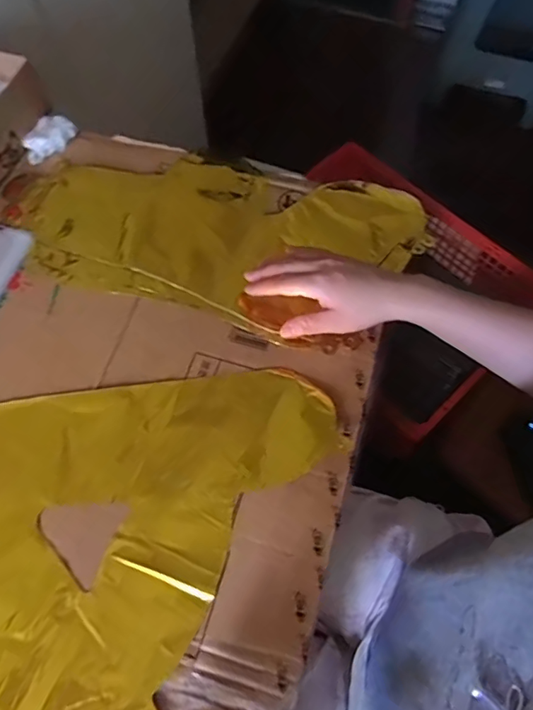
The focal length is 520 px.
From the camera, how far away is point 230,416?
0.482 meters

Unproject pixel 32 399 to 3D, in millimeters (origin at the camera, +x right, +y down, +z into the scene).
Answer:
(-216, 42, 482)

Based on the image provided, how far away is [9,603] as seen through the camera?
1.363ft

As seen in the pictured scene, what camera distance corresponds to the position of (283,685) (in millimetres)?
403

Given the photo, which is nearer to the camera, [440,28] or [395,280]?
[395,280]

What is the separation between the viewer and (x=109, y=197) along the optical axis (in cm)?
59.1

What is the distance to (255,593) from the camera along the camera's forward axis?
0.426m

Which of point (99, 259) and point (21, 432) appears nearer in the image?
point (21, 432)

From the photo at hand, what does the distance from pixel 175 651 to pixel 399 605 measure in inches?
8.70

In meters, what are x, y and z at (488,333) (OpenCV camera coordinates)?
(0.196, -0.019, 0.462)

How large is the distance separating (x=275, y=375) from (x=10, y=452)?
0.248m

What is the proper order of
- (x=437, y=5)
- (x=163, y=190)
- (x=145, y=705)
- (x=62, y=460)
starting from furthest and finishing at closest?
(x=437, y=5) > (x=163, y=190) > (x=62, y=460) > (x=145, y=705)

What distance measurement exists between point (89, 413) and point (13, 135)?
0.348 m

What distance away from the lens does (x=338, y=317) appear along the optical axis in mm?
476

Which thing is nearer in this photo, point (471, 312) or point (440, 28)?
point (471, 312)

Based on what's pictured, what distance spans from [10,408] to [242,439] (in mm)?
214

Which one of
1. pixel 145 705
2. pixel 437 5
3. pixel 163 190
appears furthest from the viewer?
pixel 437 5

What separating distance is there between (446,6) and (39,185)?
202.6 cm

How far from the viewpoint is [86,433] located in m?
0.471

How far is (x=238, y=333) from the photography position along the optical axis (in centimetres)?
52.0

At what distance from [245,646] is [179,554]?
0.288ft

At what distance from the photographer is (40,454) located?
46.2cm

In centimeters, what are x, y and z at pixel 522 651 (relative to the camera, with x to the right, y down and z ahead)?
(13.5, 15.6, 27.5)
